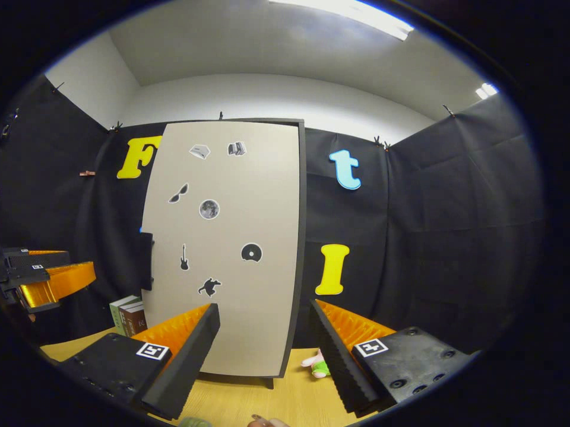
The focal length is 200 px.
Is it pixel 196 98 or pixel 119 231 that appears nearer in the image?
pixel 119 231

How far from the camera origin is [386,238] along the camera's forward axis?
922mm

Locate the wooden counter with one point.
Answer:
(241, 400)

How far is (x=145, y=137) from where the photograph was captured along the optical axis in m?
0.804

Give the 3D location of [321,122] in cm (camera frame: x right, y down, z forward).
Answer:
(25.1, -65.9, 108.6)

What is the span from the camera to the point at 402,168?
2.973 ft

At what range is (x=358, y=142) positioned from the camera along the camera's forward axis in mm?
1056

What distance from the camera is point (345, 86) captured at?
1202 mm

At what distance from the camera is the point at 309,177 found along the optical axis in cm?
94.8

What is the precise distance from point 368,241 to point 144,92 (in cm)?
197.3

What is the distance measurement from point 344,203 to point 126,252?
1.135 meters

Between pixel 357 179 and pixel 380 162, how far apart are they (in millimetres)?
242

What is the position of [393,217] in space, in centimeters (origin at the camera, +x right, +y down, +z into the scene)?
(58.8, 1.9, 90.7)

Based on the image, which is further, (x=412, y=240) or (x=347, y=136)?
(x=347, y=136)

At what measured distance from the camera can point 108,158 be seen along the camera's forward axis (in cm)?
71.3

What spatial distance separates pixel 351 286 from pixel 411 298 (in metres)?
0.326

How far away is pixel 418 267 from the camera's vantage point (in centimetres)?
68.6
